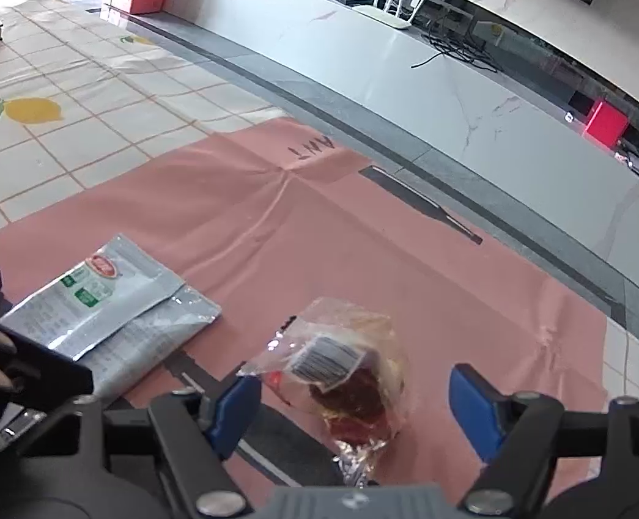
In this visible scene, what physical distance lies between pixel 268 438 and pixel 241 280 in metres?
0.080

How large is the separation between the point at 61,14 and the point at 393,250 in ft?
1.576

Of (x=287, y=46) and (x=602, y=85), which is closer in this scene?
(x=602, y=85)

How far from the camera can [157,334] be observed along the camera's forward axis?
0.166m

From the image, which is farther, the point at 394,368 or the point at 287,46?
the point at 287,46

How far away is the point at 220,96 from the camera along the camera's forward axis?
13.91 inches

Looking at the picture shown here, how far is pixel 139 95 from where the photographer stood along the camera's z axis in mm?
319

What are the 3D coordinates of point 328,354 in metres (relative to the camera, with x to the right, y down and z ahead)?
(0.002, 0.028, 0.134)

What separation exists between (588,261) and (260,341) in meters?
1.380

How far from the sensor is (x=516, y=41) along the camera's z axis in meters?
1.417

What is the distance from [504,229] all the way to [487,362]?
110.5cm

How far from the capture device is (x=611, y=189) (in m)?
1.202

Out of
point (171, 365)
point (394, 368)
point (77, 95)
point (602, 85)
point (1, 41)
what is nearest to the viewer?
point (394, 368)

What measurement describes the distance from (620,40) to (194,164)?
1.558 meters

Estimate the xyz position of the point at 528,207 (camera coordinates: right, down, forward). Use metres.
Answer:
(0.679, -0.172, 1.381)

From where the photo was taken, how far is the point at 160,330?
6.60 inches

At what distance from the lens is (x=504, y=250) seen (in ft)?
1.014

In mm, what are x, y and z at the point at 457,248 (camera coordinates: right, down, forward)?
(89, -7, 289)

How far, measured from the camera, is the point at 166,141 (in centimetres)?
28.0

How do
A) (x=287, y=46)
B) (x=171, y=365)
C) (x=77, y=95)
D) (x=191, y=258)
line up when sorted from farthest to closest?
(x=287, y=46) → (x=77, y=95) → (x=191, y=258) → (x=171, y=365)

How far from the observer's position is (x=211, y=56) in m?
1.513

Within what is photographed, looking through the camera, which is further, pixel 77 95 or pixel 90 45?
pixel 90 45
